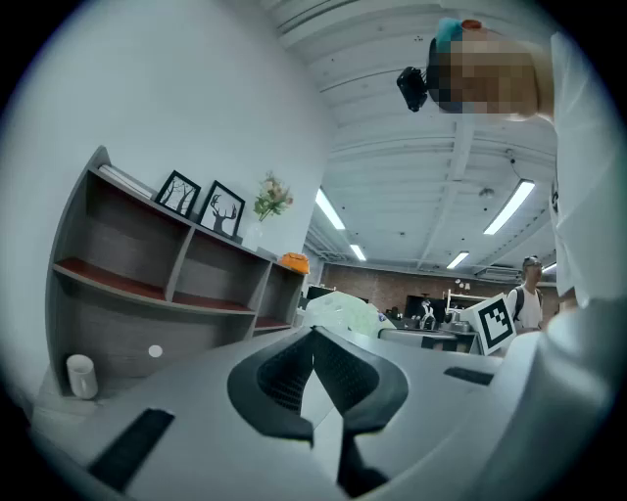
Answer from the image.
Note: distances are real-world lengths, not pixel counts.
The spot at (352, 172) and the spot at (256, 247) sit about 79.1 inches from each other.
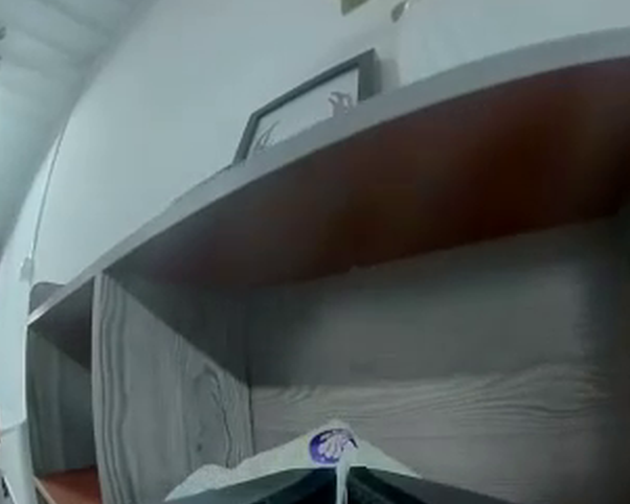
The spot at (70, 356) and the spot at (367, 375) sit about 17.2 inches from each other.
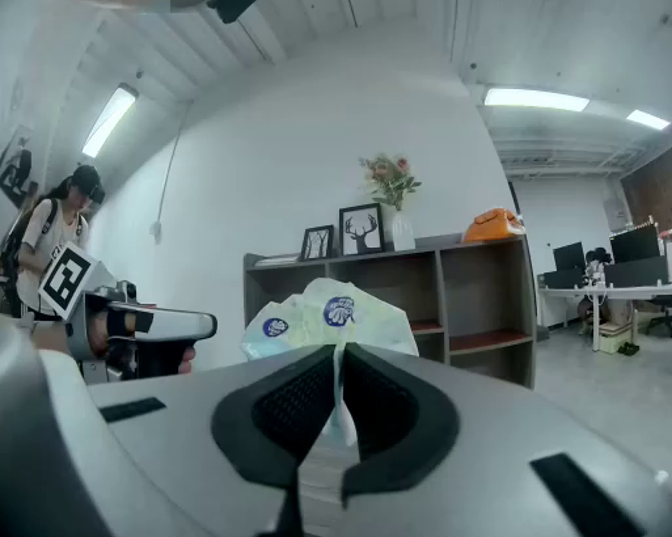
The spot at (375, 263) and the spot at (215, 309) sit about 30.6 inches from each other.
